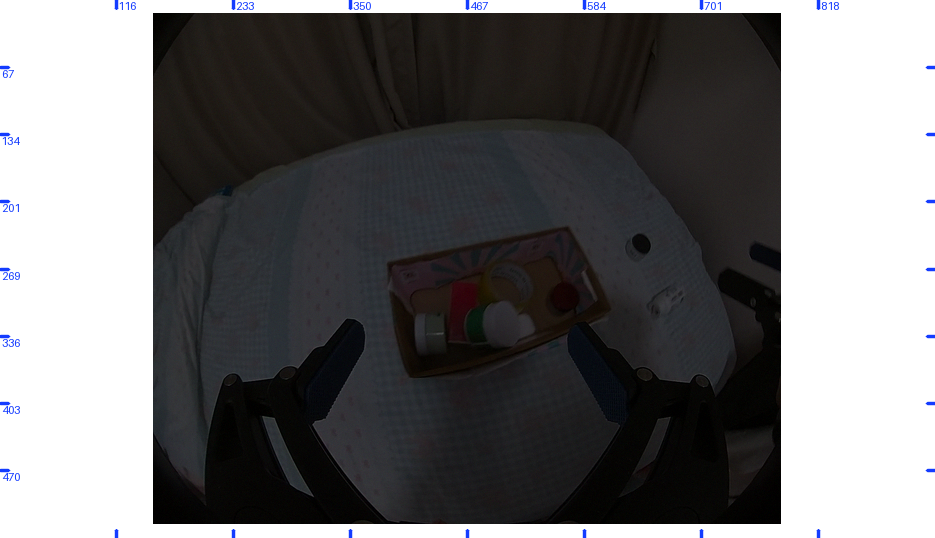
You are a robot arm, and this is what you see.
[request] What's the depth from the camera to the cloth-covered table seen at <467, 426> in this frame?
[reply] 305 mm
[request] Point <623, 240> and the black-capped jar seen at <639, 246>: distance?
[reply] 51 mm
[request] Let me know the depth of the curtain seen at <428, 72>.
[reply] 612 mm
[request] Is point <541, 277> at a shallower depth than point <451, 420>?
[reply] No
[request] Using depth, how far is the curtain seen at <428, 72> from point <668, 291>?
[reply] 907 mm
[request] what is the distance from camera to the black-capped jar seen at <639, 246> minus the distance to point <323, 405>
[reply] 382 mm
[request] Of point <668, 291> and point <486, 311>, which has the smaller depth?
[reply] Point <486, 311>
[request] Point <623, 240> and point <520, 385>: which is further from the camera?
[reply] Point <623, 240>
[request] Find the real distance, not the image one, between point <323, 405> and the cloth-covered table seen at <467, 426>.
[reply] 321 mm
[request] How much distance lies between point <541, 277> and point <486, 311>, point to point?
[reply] 170 mm
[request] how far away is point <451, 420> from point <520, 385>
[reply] 123 mm
